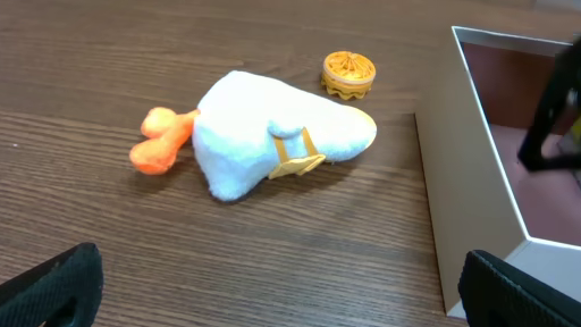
Is the box at (x=566, y=233) right of the gripper or left of it?

right

Advance the TCP 200 millimeters along its approach direction: would it remain short of the box at (x=566, y=233)?

nope

